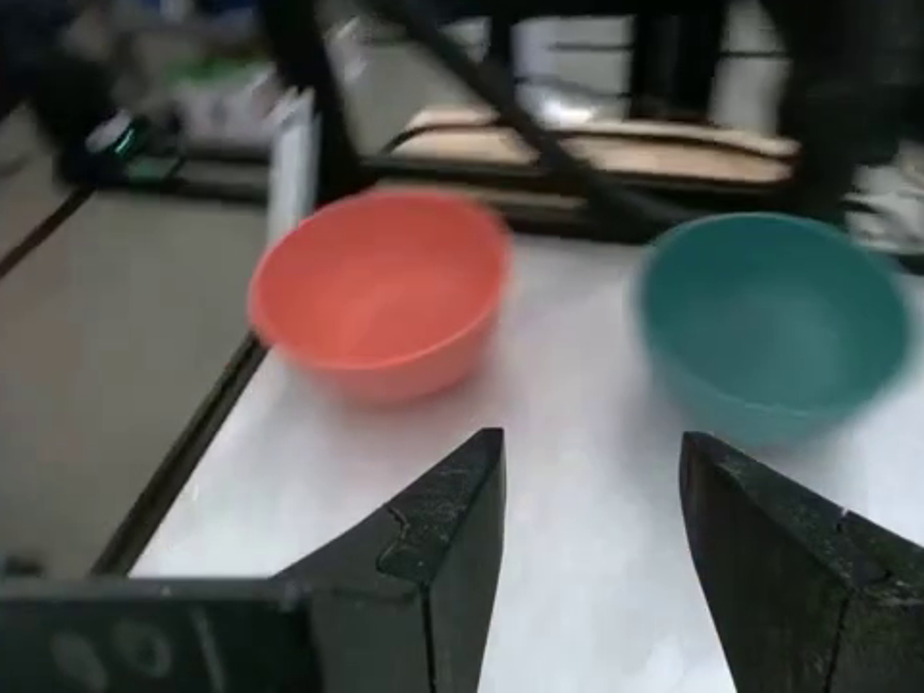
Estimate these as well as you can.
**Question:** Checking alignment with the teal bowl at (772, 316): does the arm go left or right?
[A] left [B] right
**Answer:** B

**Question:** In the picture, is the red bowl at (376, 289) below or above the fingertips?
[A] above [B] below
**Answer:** A

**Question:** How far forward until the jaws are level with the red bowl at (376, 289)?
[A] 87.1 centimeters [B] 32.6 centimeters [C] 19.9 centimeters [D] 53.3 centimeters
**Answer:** B

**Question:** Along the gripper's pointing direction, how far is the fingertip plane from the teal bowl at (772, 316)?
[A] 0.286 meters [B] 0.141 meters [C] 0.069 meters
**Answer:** A

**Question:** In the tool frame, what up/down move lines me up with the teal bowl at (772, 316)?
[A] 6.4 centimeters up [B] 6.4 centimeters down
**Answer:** B

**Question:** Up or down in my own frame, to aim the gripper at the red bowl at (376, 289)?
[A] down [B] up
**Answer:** A

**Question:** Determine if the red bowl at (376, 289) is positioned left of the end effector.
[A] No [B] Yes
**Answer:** B

